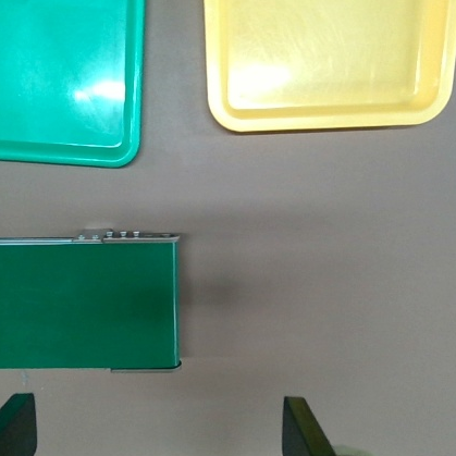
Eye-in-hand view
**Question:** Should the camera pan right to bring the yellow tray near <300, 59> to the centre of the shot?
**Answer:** yes

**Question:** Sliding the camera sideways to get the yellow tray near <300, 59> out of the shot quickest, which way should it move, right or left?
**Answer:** left

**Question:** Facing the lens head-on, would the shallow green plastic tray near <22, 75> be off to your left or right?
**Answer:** right

